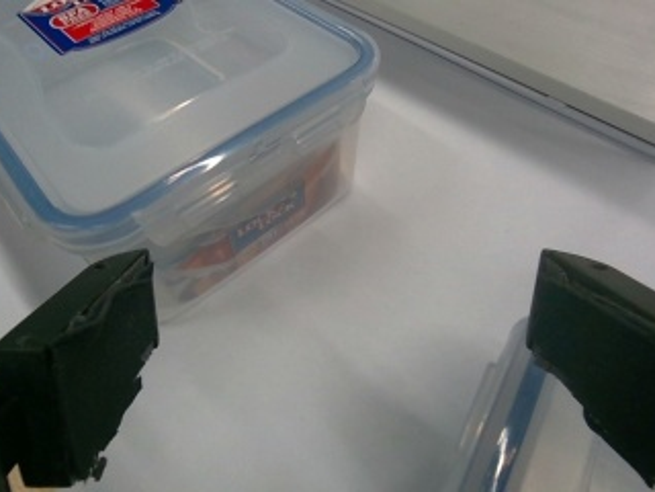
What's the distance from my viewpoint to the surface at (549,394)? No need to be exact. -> 0.15 meters
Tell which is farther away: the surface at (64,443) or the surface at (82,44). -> the surface at (82,44)
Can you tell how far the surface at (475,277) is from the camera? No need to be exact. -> 0.18 meters
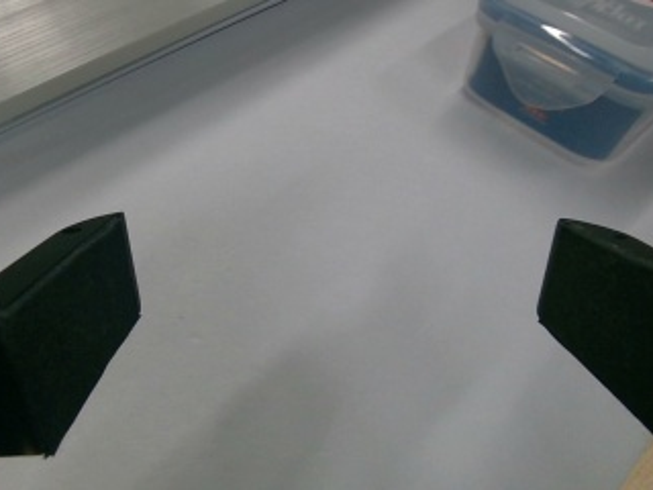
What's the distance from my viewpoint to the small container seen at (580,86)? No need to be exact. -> 0.18 meters
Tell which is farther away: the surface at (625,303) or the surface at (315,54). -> the surface at (315,54)
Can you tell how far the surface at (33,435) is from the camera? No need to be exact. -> 0.06 meters
